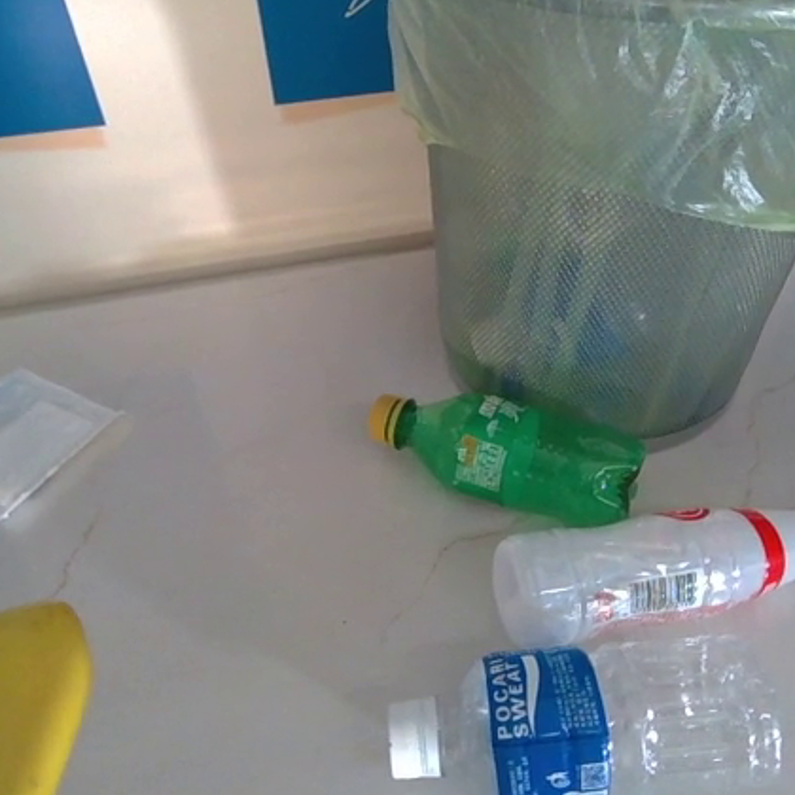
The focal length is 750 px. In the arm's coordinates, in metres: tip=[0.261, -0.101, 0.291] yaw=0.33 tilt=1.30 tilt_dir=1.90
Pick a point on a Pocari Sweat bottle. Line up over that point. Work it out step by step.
Pocari Sweat bottle: at (587, 735)
Spot straight below the gripper: below the image
Gap right in the image ~ 0.054 m
Gap up in the image ~ 0.077 m
Image right, in the arm's axes = (cos(yaw), sin(yaw)) = (cos(0.33), sin(0.33)) = (0.946, 0.324)
Image up, in the arm's axes = (-sin(yaw), cos(yaw)) = (-0.324, 0.946)
Move = gap right * image right + gap up * image up = 0.054 * (0.946, 0.324) + 0.077 * (-0.324, 0.946) = (0.026, 0.090) m
New position = tip + move = (0.261, -0.101) + (0.026, 0.090) = (0.287, -0.011) m
Distance to move = sqrt(0.026**2 + 0.090**2) = 0.094 m
Lined up before the move (within 0.02 m)? 0.094 >= 0.02, so no
